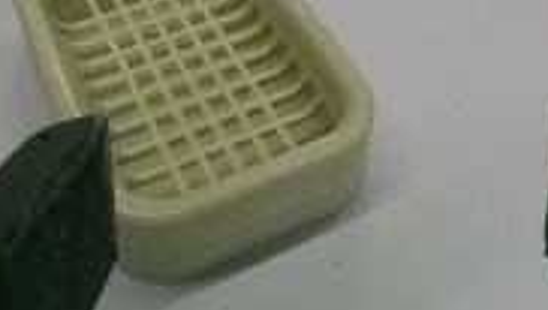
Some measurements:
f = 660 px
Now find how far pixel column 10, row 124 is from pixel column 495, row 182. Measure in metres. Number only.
0.159

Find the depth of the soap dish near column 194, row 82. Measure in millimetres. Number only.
206

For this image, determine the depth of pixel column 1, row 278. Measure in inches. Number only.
2.6

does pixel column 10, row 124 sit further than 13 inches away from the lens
No.

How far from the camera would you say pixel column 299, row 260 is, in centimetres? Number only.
19.2

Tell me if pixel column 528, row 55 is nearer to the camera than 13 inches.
Yes.

